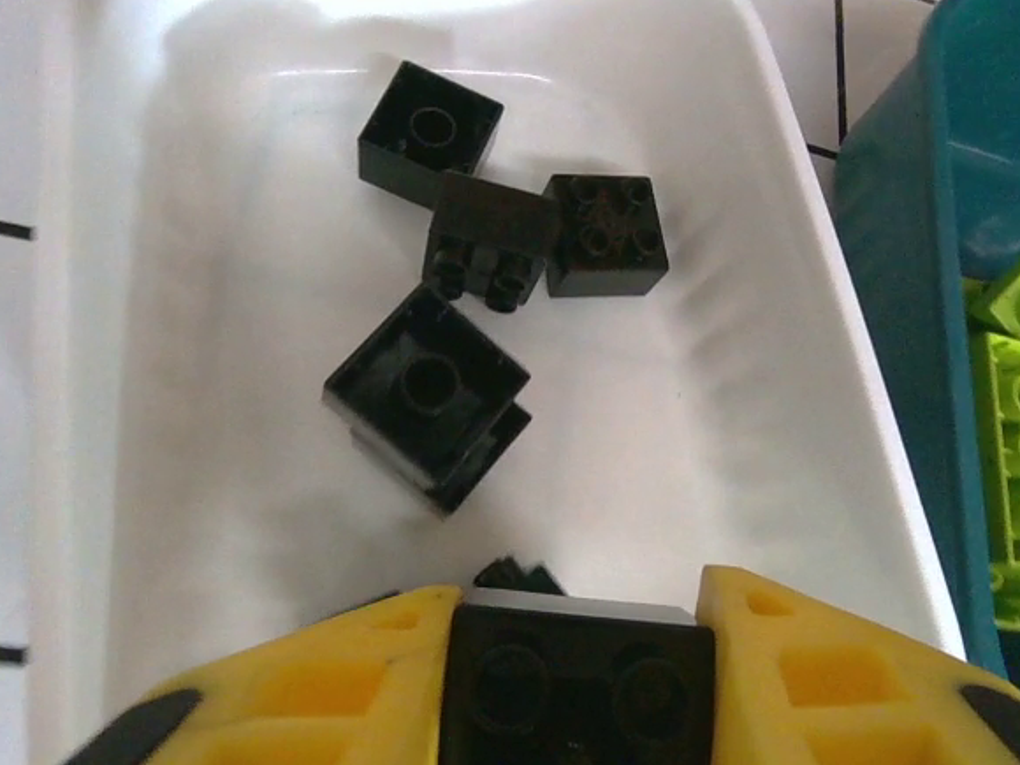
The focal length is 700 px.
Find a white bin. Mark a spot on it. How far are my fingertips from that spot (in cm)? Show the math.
Where the fingertips would meet: pixel (561, 614), depth ≈ 9.4 cm
White bin: pixel (695, 428), depth ≈ 20.7 cm
Ahead = object depth − fingertip depth = 20.7 − 9.4 = 11.3 cm
Right of the fingertips ≈ 4.2 cm
Down from the fingertips ≈ -1.4 cm
Distance = √(ahead² + right² + down²) = √(11.3² + 4.2² + (-1.4)²) = 12.1 cm
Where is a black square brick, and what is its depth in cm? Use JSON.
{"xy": [577, 683], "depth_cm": 7.5}
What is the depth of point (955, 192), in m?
0.269
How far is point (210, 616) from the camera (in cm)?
16.2
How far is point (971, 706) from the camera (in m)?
0.061
